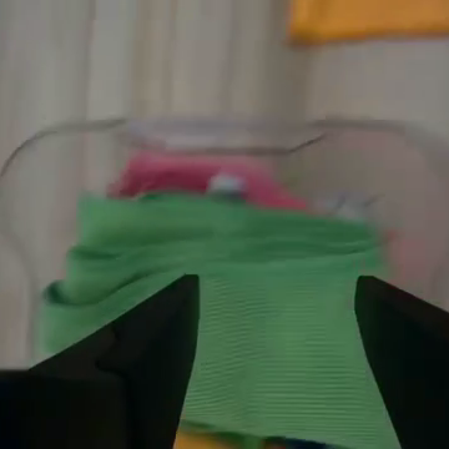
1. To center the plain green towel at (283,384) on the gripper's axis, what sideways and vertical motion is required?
0.3 cm right, 5.4 cm down.
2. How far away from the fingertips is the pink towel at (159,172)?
About 8.2 cm.
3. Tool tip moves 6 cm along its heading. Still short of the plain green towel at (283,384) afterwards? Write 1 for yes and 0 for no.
0
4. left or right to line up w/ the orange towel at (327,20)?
Right.
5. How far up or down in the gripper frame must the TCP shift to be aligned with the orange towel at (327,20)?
8.8 cm up.
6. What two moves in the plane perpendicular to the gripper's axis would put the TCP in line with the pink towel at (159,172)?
4.7 cm left, 2.1 cm up.
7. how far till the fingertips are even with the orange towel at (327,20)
About 15.8 cm.
